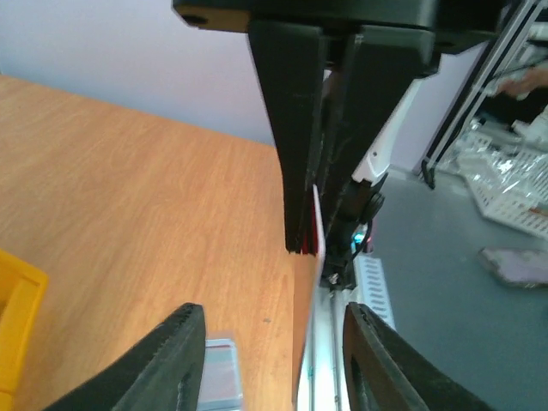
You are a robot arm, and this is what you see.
Could you figure out which of the spot at (243, 324) and the spot at (419, 50) is farther away? The spot at (243, 324)
Tell which is farther away: the spot at (51, 292) or the spot at (368, 358). The spot at (51, 292)
Would you say the spot at (203, 298) is behind the spot at (215, 100), depth-wise, from the camera's view? No
